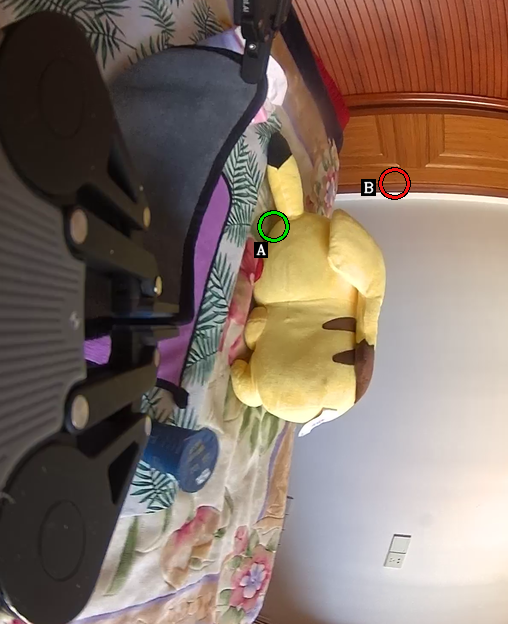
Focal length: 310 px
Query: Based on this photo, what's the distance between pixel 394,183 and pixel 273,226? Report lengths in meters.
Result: 1.459
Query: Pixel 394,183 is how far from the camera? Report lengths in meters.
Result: 1.622
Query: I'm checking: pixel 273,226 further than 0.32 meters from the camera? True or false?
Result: true
